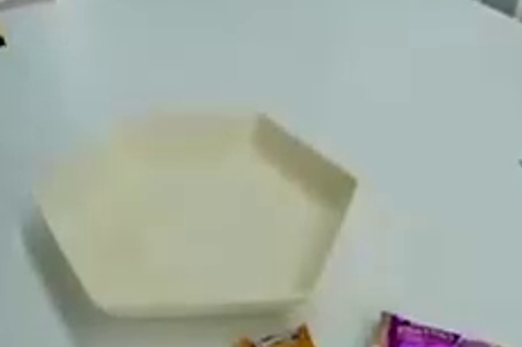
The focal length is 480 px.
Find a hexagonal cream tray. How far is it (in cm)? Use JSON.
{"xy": [194, 214], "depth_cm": 33.6}
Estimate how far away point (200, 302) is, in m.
0.248
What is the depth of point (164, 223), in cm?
32.8
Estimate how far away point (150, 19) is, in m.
0.696
